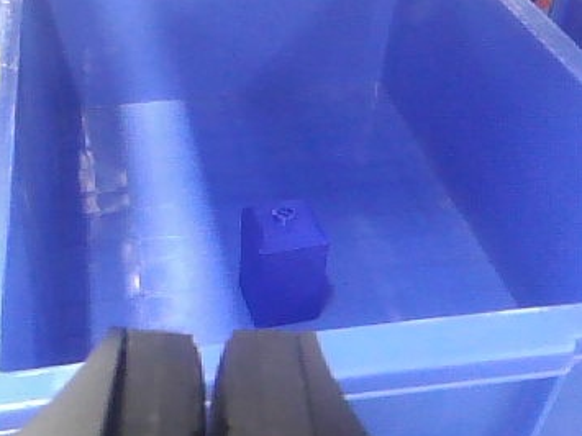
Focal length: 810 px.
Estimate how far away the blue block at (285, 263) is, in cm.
52.1
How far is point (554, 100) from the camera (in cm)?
49.0
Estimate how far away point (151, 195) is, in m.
0.650
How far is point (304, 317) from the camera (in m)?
0.536
